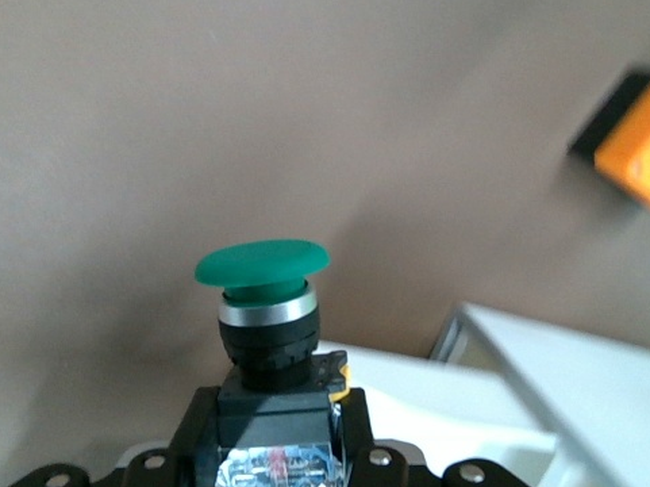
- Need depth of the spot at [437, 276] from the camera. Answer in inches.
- 15.9 in.
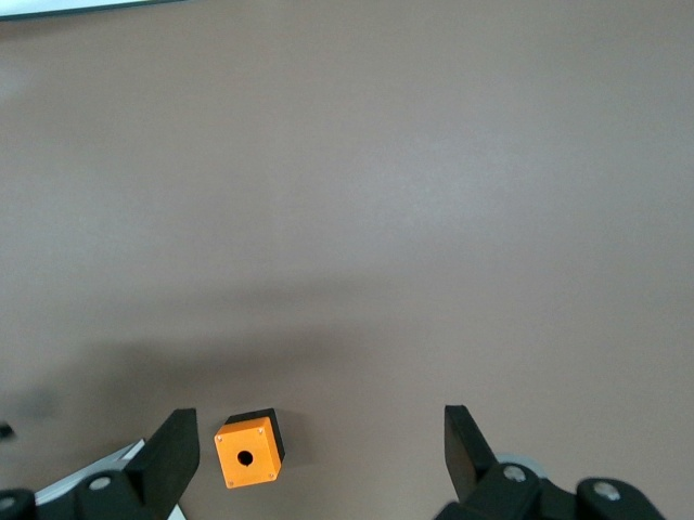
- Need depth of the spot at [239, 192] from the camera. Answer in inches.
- 23.9 in.
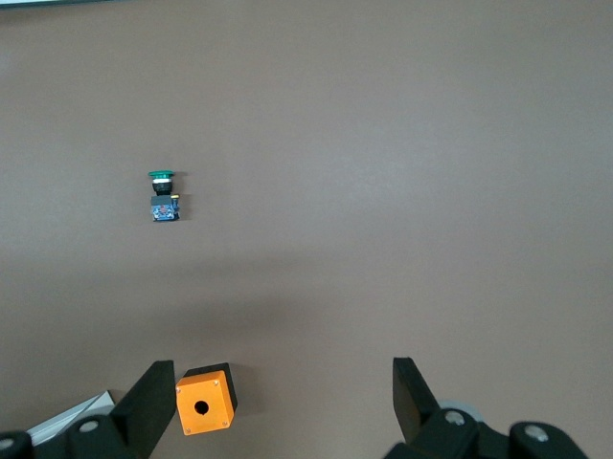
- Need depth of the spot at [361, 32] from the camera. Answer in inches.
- 22.8 in.
